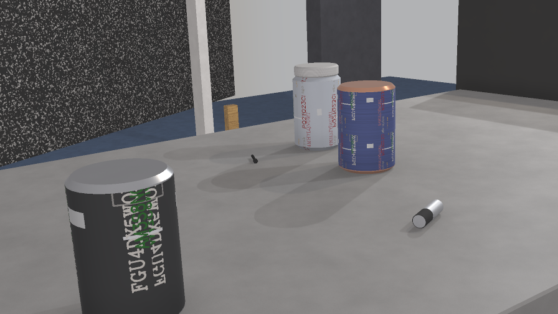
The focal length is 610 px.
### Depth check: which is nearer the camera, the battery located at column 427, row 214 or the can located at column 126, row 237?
The can

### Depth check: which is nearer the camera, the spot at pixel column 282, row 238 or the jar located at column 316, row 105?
The spot at pixel column 282, row 238

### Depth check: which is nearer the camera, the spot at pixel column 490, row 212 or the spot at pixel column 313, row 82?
The spot at pixel column 490, row 212

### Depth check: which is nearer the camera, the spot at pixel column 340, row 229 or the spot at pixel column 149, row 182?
The spot at pixel column 149, row 182

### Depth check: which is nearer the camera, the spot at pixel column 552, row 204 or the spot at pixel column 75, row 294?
The spot at pixel column 75, row 294

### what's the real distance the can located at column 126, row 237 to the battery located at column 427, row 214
31.1 centimetres

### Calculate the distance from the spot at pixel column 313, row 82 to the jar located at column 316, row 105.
3.3 centimetres

